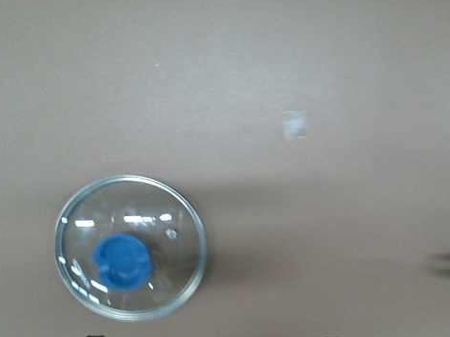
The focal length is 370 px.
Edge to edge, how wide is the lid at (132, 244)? 172 mm
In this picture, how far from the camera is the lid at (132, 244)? 386 mm
